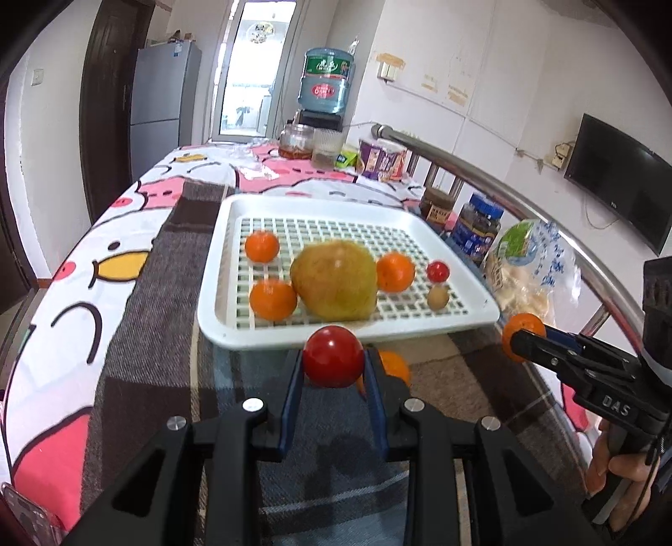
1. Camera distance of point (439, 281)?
Around 309 millimetres.
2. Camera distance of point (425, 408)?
Around 75 millimetres.
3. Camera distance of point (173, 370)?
Around 168 millimetres.
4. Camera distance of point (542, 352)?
Around 125 millimetres.
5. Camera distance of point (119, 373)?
Around 145 millimetres.
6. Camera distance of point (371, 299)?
Around 202 millimetres.
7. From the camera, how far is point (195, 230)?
Its depth is about 309 millimetres.
